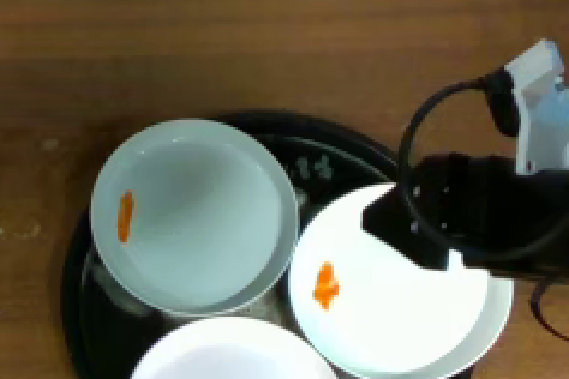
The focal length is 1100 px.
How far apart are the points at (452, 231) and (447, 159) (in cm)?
4.1
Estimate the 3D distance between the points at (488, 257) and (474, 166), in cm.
5.3
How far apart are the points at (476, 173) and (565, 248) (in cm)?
6.3
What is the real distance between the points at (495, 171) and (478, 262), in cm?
5.2
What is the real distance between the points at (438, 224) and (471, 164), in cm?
3.9
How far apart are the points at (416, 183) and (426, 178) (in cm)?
1.1
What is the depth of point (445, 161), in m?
0.622
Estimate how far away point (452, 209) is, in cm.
62.5
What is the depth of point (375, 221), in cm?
68.6
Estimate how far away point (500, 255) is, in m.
0.617
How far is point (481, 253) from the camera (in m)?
0.610
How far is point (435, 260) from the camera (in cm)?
62.6
